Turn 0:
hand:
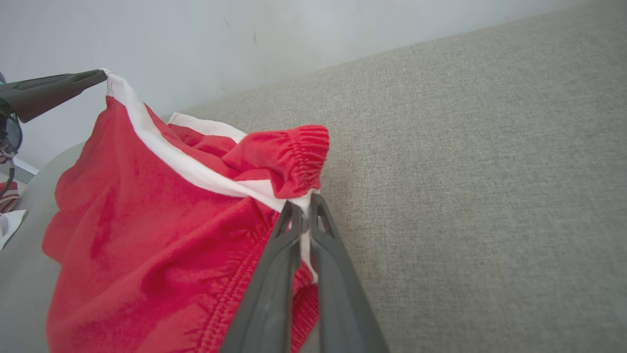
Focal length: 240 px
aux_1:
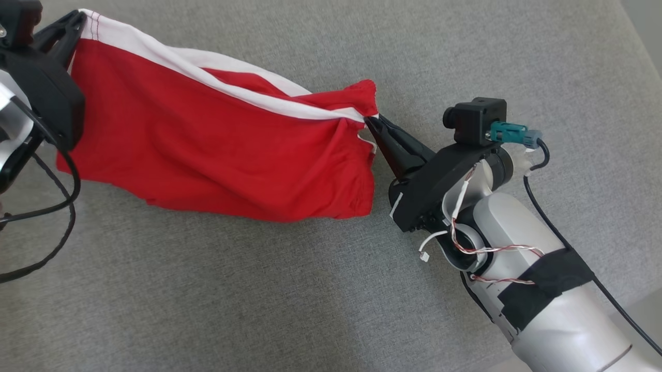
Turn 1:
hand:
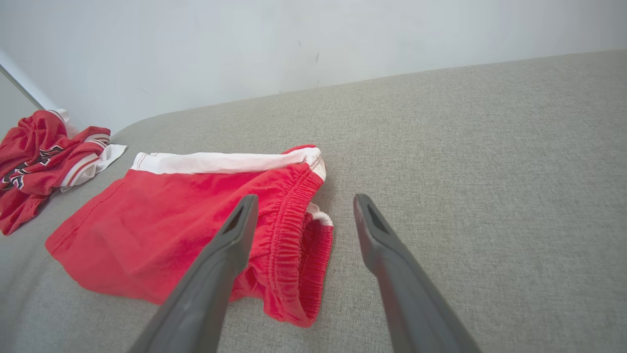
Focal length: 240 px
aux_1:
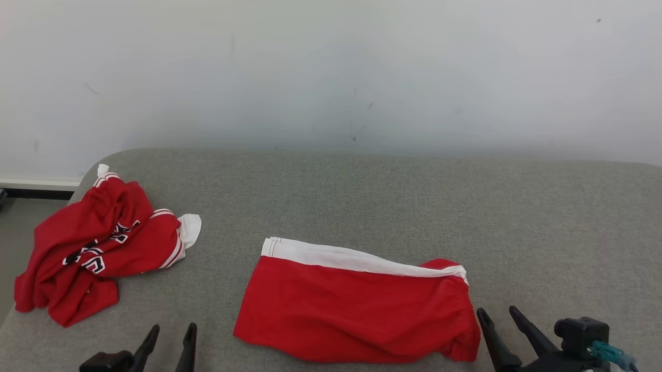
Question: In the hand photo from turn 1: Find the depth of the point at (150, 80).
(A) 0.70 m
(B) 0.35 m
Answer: A

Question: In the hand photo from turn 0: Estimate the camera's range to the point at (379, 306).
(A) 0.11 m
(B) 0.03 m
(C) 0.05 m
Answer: A

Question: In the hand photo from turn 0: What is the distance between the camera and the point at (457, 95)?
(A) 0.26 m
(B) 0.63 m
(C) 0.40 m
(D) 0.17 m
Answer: D

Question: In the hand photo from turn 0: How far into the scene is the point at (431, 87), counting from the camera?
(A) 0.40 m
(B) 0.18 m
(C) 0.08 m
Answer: B

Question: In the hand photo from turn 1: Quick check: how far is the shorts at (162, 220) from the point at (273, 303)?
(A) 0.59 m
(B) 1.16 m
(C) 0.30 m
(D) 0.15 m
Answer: D

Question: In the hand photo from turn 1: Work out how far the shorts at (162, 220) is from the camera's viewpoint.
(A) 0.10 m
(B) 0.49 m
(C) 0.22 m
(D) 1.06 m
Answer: C

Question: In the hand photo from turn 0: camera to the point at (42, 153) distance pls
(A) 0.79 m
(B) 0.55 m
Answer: A

